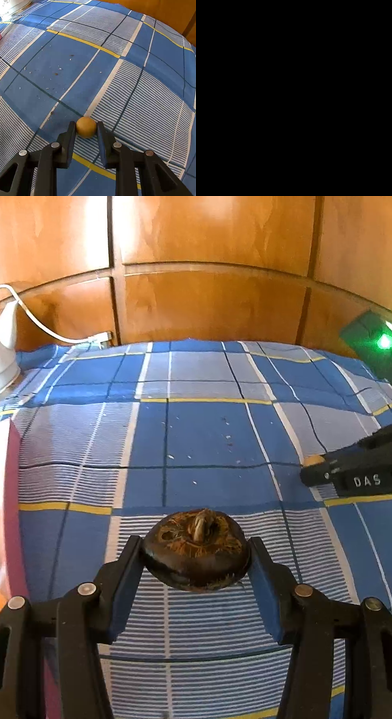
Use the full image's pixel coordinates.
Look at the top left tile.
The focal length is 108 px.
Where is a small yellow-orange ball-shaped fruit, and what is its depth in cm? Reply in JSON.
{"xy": [86, 127], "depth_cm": 10.9}
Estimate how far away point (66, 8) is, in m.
0.227
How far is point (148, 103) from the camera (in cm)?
13.0
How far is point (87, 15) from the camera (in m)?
0.205
